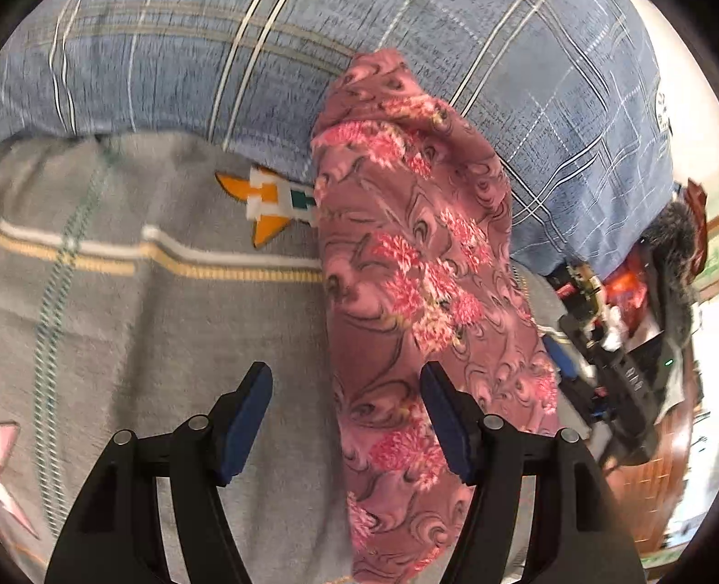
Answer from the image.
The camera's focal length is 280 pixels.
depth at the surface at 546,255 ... 35 centimeters
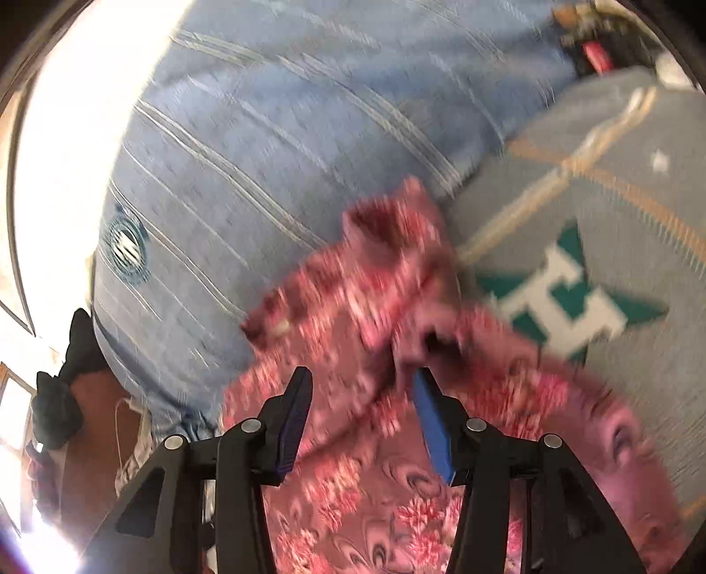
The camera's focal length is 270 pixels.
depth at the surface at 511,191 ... 17 centimeters
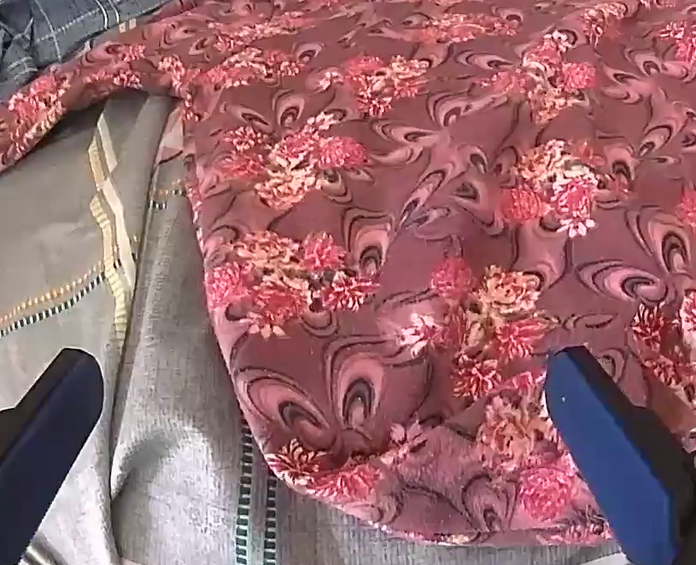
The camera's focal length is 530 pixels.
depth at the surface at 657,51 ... 26 centimeters
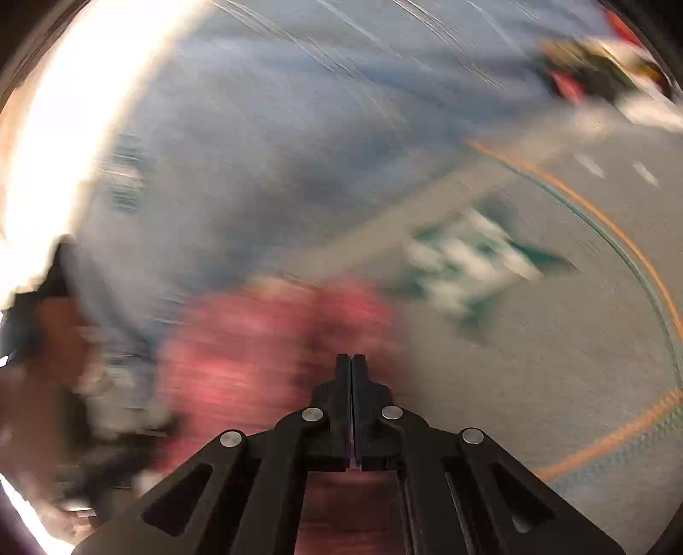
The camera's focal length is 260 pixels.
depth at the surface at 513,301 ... 12 centimeters
